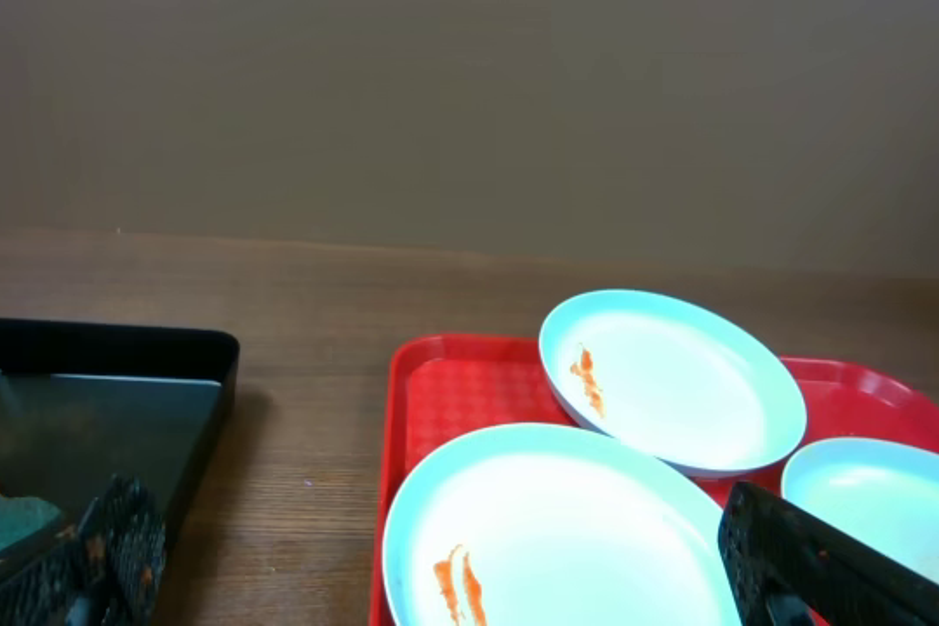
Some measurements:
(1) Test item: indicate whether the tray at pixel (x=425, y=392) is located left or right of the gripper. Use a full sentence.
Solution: From the hand's current position, the tray at pixel (x=425, y=392) is to the left.
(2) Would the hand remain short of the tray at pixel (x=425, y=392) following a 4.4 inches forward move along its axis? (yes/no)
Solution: Yes.
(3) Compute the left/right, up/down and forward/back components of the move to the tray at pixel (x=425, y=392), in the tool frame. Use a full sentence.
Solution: Go 0.5 inches to the left, 6.0 inches down and 10.3 inches forward.
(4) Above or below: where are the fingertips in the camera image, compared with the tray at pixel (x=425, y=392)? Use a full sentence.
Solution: In the camera image, the fingertips are below the tray at pixel (x=425, y=392).
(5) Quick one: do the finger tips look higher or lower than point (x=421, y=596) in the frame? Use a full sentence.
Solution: The finger tips are higher in the frame.
